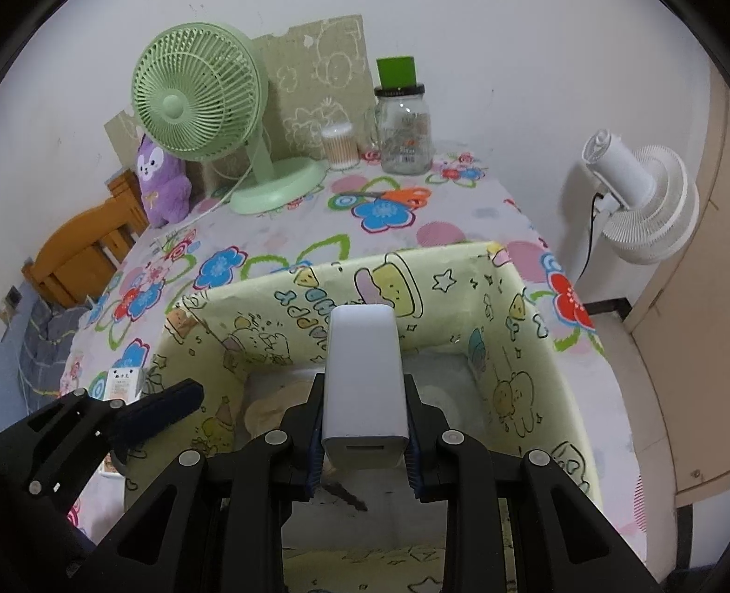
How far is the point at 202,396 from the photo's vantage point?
127 millimetres

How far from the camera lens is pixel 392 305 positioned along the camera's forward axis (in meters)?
0.158

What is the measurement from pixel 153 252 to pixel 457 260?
0.515 m

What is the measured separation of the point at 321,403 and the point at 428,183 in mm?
366

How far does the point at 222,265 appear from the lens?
33.4cm

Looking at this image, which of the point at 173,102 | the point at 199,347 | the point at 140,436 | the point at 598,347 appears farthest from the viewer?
the point at 173,102

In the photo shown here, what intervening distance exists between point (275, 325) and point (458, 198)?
294mm

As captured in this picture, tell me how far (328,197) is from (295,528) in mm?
392

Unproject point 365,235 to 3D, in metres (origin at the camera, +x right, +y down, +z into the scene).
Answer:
(0.001, -0.070, 0.321)

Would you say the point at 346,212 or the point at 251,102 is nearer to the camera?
the point at 251,102

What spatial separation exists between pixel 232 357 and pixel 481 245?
0.177 meters

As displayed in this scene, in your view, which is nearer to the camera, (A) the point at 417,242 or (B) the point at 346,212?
(A) the point at 417,242

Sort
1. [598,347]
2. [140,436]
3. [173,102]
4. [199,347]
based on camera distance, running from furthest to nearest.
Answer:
[173,102] → [598,347] → [199,347] → [140,436]

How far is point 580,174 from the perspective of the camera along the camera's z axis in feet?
1.656

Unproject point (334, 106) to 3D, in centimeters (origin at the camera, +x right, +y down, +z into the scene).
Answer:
(-5.6, -35.0, 44.1)

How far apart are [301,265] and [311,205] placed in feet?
0.424

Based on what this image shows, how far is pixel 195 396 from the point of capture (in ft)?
0.400

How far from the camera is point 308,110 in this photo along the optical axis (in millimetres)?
445

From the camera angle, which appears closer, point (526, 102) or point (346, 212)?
point (346, 212)

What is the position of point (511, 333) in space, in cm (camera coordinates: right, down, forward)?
(6.8, 1.7, 12.1)

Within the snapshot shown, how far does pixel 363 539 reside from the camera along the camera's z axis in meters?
0.125

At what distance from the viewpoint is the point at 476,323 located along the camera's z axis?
163mm

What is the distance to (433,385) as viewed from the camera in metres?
0.184
